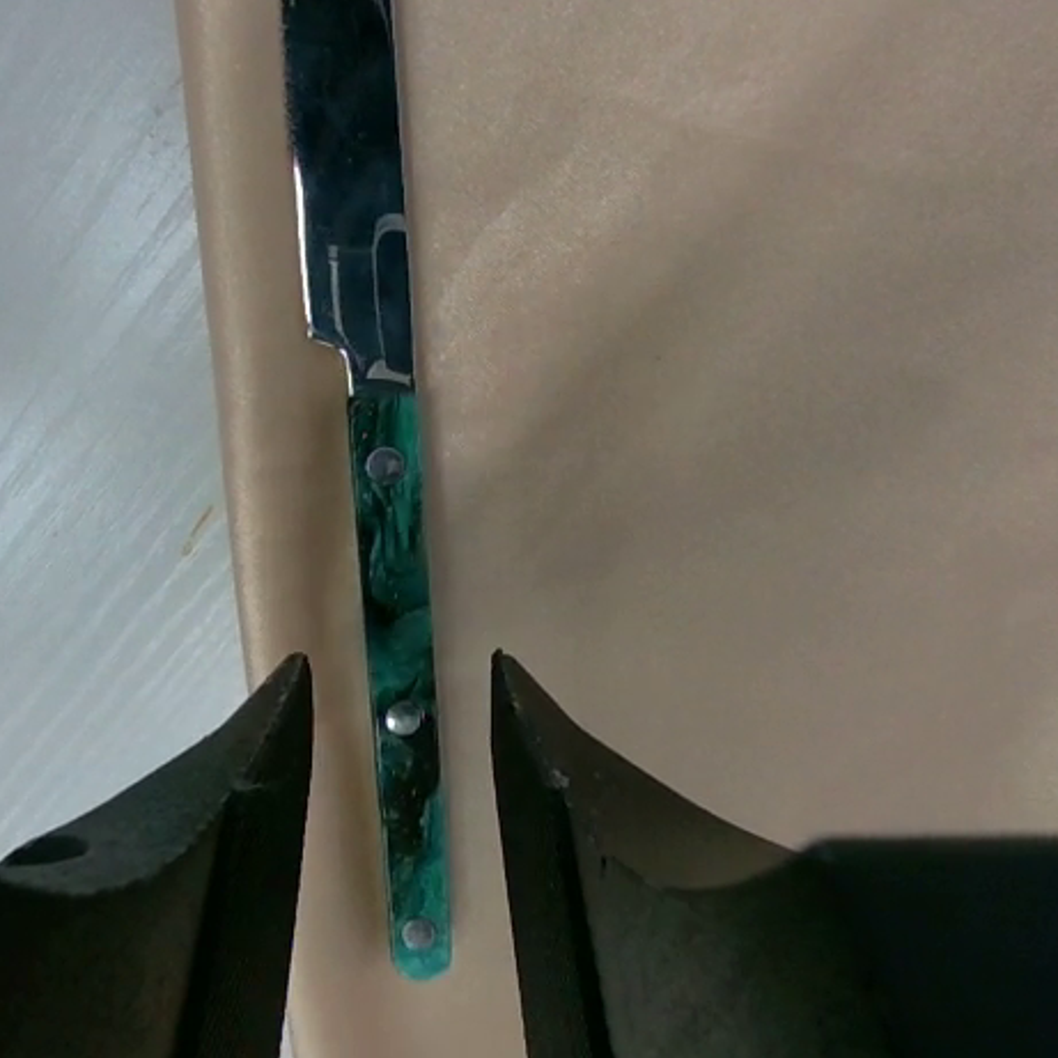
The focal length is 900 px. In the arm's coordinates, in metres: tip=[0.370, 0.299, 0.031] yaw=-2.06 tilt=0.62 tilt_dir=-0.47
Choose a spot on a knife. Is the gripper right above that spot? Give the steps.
Knife: at (333, 14)
Going straight down, the gripper lands at: (398, 628)
Offset right in the image ≈ -0.010 m
Offset up in the image ≈ 0.099 m
Image right, in the arm's axes = (cos(yaw), sin(yaw)) = (cos(-2.06), sin(-2.06)) = (-0.470, -0.883)
Image up, in the arm's axes = (-sin(yaw), cos(yaw)) = (0.883, -0.470)
Move = offset right × image right + offset up × image up = -0.010 × (-0.470, -0.883) + 0.099 × (0.883, -0.470) = (0.092, -0.038) m
New position = tip + move = (0.370, 0.299) + (0.092, -0.038) = (0.462, 0.261) m
Distance to move = √(0.092² + (-0.038)²) = 0.100 m
Lined up (within 0.02 m)? 0.100 ≥ 0.02, so no
